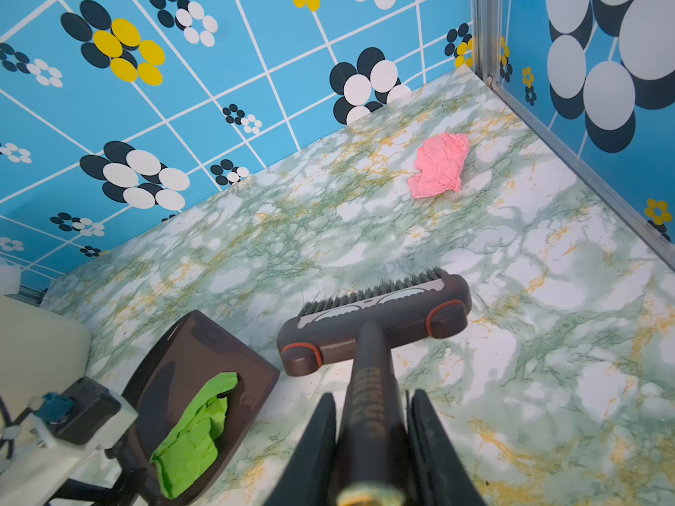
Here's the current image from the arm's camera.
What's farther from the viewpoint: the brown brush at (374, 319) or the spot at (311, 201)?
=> the spot at (311, 201)
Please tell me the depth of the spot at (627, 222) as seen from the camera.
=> 33.2 cm
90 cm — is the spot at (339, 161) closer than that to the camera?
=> yes
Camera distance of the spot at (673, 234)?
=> 28.9 cm
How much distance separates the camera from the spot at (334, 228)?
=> 47.5 cm
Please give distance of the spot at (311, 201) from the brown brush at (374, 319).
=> 40.4 cm
